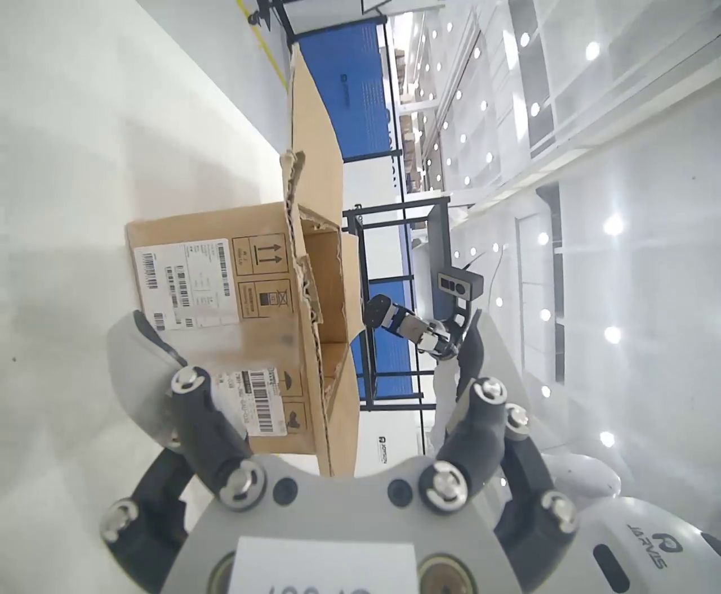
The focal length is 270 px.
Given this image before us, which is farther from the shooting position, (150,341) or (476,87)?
(476,87)

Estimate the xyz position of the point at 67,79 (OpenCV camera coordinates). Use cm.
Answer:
(-21.9, -17.6, 18.4)

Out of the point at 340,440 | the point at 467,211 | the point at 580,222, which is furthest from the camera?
the point at 467,211

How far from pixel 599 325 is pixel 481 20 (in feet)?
16.432

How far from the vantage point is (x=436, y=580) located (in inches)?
1.74

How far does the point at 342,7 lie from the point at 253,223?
3.892 m

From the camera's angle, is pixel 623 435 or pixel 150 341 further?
pixel 623 435

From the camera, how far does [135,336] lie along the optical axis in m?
0.080

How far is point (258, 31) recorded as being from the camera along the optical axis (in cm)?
217.4

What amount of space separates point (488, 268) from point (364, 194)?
4.044 metres

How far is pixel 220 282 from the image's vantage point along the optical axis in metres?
0.234

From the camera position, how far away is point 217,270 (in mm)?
232

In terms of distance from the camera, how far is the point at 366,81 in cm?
290.1

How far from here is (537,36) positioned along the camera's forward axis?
3566mm

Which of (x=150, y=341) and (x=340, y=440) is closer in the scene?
(x=150, y=341)

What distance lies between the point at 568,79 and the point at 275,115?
168.53 inches

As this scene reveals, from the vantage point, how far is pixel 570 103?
11.974 feet

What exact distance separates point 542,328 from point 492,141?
3593 mm

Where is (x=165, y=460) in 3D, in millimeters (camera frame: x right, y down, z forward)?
(-56, 50, 82)

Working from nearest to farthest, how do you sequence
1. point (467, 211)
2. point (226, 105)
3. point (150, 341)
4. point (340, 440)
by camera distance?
1. point (150, 341)
2. point (340, 440)
3. point (226, 105)
4. point (467, 211)

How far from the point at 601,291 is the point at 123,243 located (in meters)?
5.767

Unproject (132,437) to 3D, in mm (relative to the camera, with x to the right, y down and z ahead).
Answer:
(-184, 118, 224)

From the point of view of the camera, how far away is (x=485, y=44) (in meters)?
3.981
